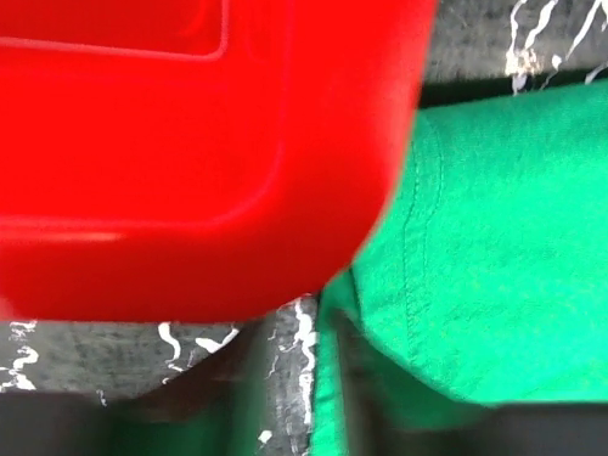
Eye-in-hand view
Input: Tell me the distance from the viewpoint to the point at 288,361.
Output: 0.097 metres.
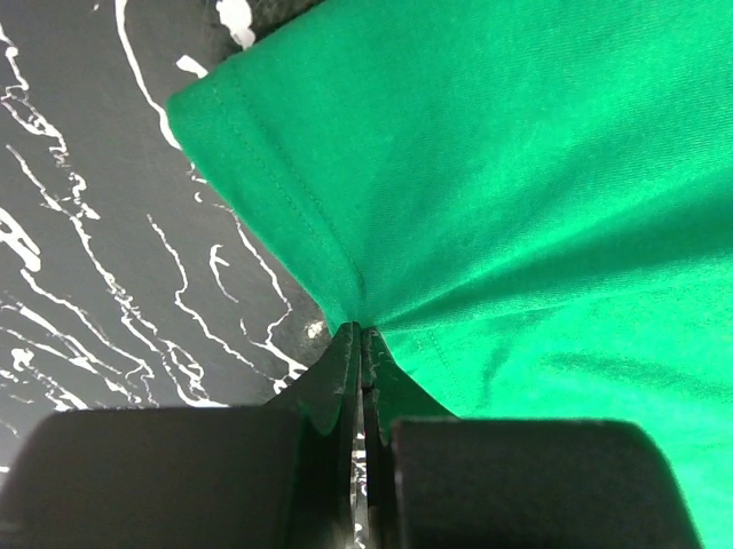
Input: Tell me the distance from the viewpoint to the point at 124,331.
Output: 0.201 metres.
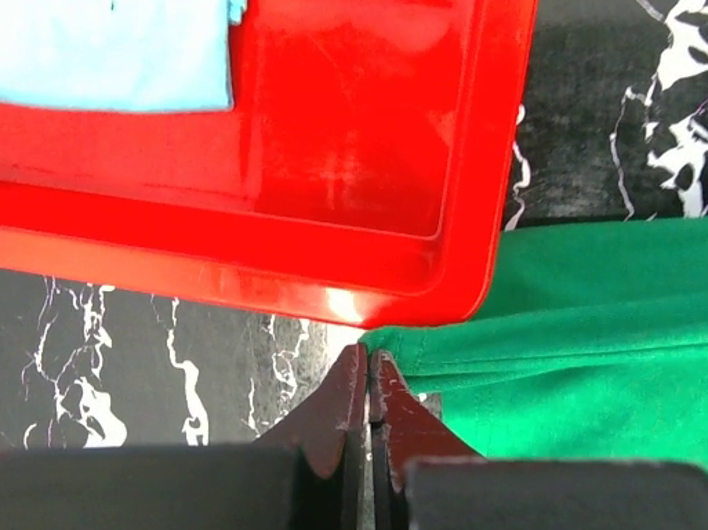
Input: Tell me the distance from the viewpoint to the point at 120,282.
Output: 0.167 metres.
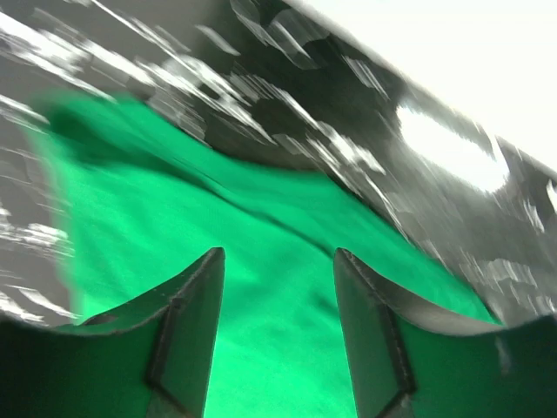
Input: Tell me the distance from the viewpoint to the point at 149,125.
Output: 0.224 metres.
